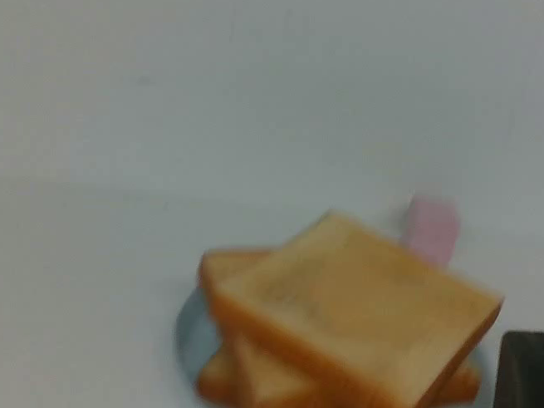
[request] Ranking the surface at (509, 354) and the blurred pink cube seen at (431, 229) by distance from the camera, which comes out farther?
[reply] blurred pink cube seen at (431, 229)
[request] From the camera's point of view, is the surface at (265, 123) more than 40 cm away? True or false?
[reply] true
[request] Compute the depth of the surface at (519, 175) in camera coordinates. Report lengths in cm.
[reply] 60.6
[request] How far off is the surface at (381, 136) from the blurred pink cube seen at (431, 229)? Report lengths in cm.
[reply] 8.3
[request] Need the closer of the surface at (217, 104) and the surface at (247, 352) to the camera.
[reply] surface at (247, 352)
[request] depth from camera for the surface at (381, 136)
Report lengths in cm.
[reply] 58.0
[request] I need to know: is the surface at (130, 12) over 100 cm from the camera? True or false?
[reply] false
[request] Length of the straight line joining the surface at (247, 352) and the surface at (519, 175)? Report lengths in cm.
[reply] 34.6
